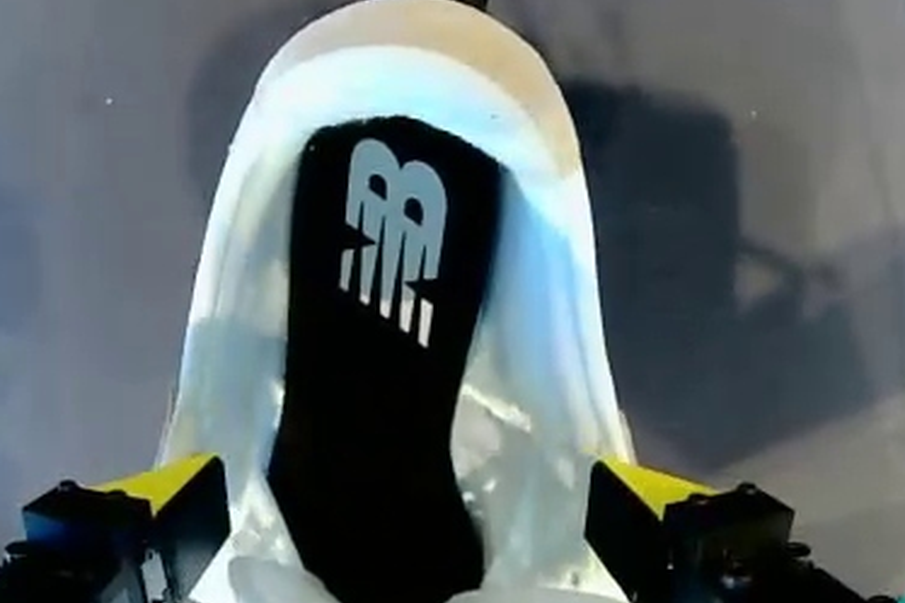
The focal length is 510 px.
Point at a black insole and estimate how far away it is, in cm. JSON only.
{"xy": [395, 216], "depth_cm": 14.4}
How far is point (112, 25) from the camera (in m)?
0.17
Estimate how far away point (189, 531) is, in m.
0.08
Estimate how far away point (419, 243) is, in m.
0.15
